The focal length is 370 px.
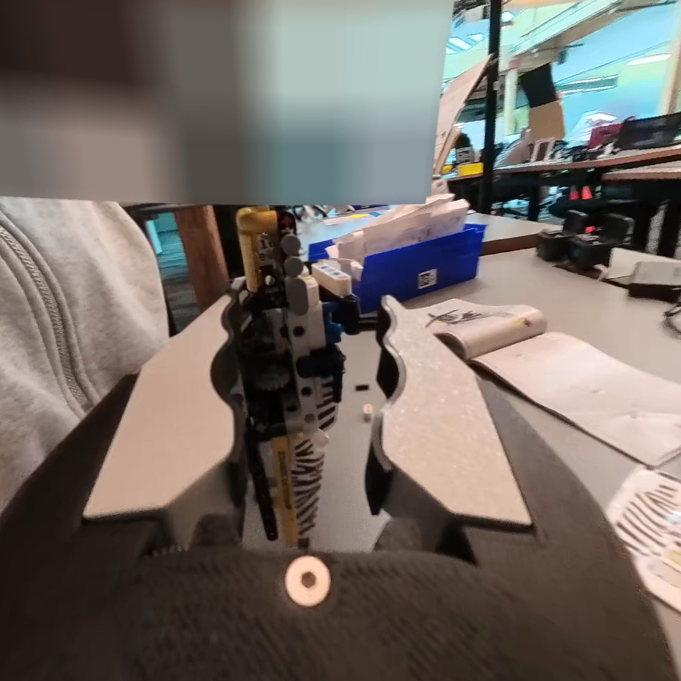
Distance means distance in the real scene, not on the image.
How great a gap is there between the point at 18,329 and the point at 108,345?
63 millimetres

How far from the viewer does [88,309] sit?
214 millimetres

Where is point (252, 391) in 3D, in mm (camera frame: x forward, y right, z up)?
(166, -42, -23)

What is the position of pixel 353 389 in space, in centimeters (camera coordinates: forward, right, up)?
(43.3, 1.1, -5.5)

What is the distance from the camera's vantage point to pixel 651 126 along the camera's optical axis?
2.616 m

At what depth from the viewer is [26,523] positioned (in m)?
0.057

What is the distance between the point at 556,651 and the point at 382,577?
0.021 meters

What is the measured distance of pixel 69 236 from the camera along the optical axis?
21.0 centimetres

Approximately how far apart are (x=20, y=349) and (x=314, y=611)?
0.193 metres

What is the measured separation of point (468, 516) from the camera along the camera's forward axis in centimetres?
6.5

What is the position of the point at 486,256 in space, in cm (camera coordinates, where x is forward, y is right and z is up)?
(89.5, 33.7, 20.2)

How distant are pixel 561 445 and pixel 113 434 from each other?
34.7 centimetres

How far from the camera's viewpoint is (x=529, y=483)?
2.81 inches

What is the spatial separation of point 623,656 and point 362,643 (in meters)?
0.034

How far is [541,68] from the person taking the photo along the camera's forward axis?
2.413m

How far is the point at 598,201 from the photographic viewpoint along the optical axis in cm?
272.8

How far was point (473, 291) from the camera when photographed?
68.5 centimetres

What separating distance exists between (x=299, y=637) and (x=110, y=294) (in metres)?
0.249
